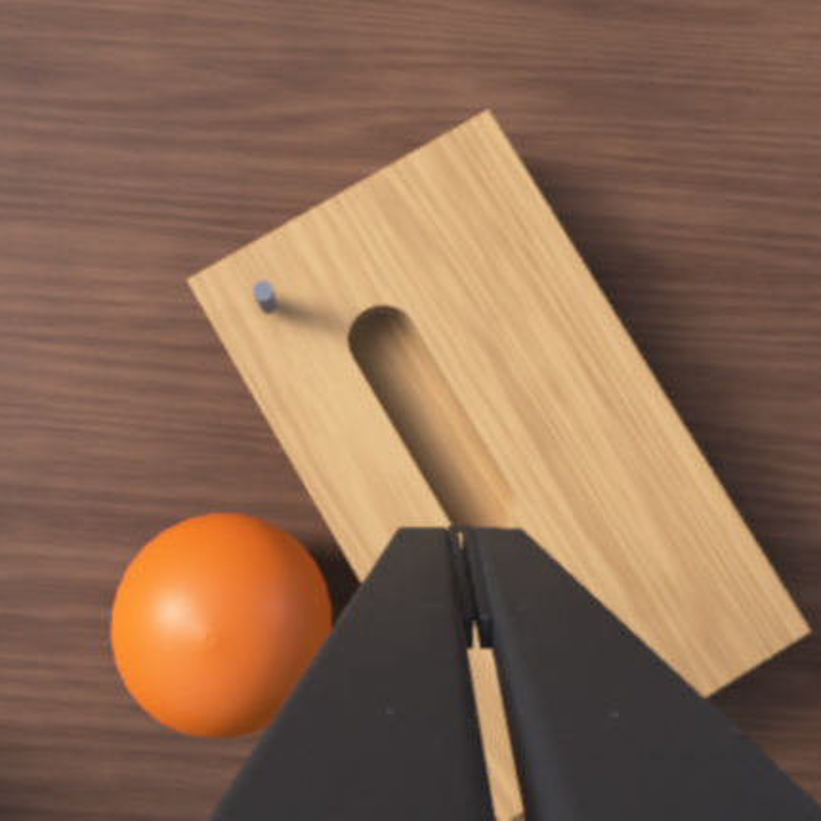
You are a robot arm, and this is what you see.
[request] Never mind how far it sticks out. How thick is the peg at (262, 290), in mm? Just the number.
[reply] 4
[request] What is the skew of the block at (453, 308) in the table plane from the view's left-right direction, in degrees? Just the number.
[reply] 59
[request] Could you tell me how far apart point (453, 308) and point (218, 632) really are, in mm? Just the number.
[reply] 88
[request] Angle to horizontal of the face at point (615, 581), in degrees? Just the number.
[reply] 0
